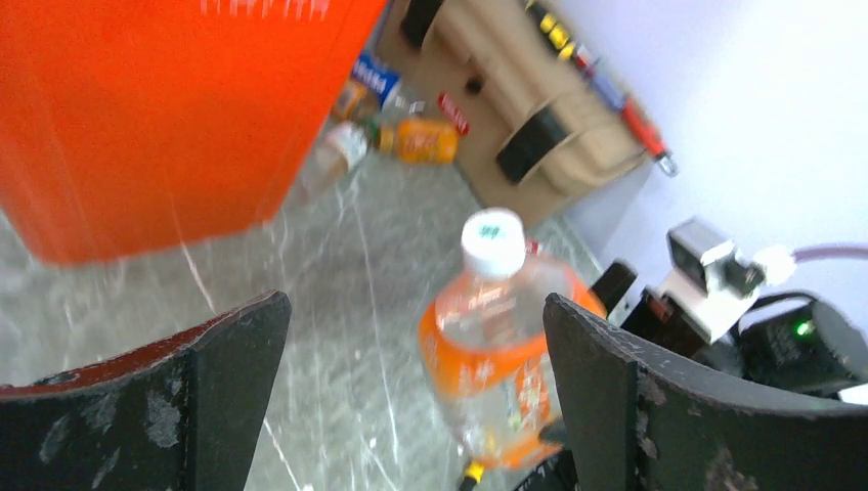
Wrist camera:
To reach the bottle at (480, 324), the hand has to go right.
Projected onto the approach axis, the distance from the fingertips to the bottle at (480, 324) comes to 1.3 inches.
